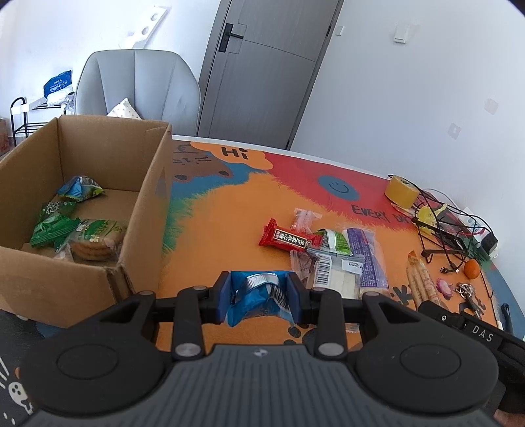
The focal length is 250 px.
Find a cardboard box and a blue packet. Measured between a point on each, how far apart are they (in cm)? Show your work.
Cardboard box: at (126, 154), depth ≈ 24.8 cm
Blue packet: at (258, 292), depth ≈ 13.0 cm
Gap in the image plane ≈ 19.2 cm
Depth gap = 24.8 − 13.0 = 11.8 cm
Total distance = √(gap in the image plane² + depth gap²) = √(19.2² + 11.8²) = 22.5 cm
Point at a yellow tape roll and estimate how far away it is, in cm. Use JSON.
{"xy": [400, 190], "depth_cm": 49.9}
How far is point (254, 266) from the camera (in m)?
0.26
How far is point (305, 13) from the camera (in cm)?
132.5
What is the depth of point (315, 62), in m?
1.62
